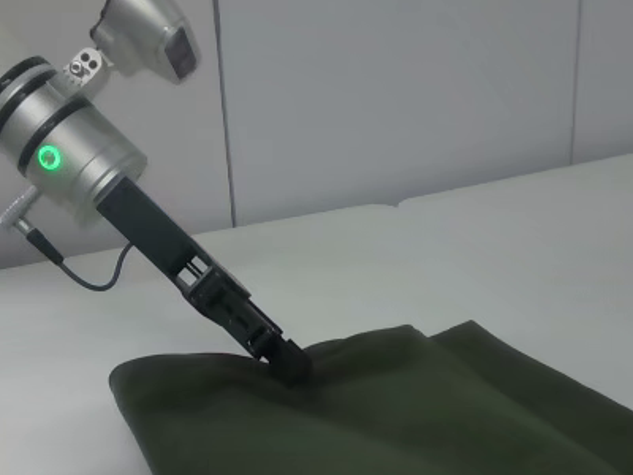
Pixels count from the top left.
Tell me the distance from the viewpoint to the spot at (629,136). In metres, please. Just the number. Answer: 1.077
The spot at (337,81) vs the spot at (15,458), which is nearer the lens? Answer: spot at (15,458)
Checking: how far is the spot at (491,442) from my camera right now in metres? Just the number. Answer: 0.511
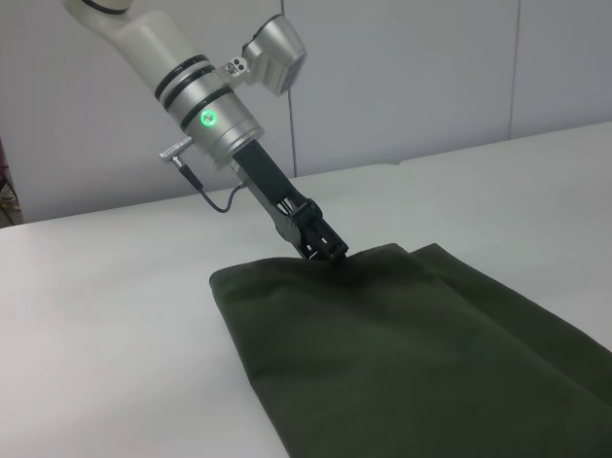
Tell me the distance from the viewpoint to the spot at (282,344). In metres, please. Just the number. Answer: 0.478
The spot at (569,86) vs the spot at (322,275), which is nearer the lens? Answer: spot at (322,275)
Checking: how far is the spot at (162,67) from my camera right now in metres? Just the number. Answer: 0.503
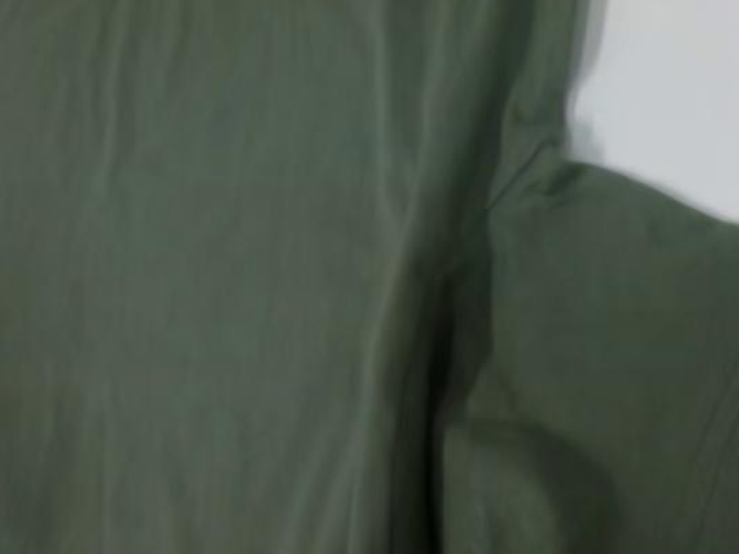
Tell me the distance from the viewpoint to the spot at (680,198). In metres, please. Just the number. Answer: 0.226
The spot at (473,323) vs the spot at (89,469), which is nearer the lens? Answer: spot at (473,323)
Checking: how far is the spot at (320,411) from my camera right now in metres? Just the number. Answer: 0.282
